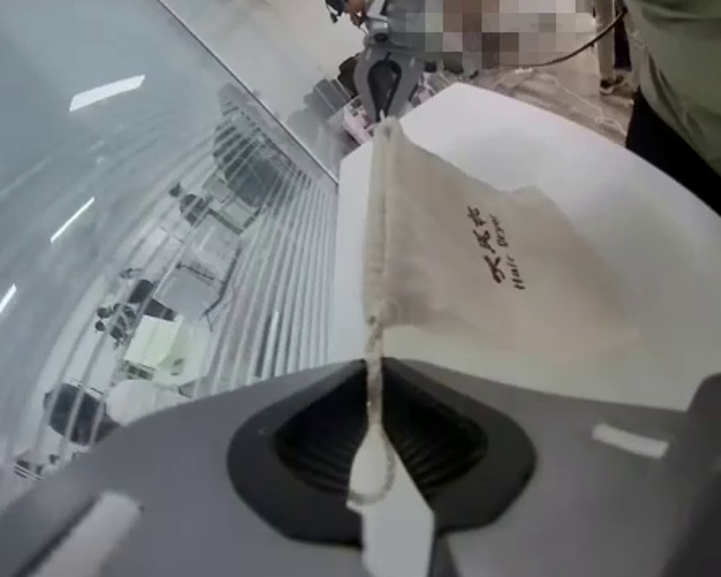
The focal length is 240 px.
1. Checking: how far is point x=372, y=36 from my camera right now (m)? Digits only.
0.212
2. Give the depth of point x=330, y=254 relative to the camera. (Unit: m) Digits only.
0.623
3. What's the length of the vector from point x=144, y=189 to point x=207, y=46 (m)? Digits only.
0.630
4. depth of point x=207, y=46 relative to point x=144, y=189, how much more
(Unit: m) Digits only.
0.176
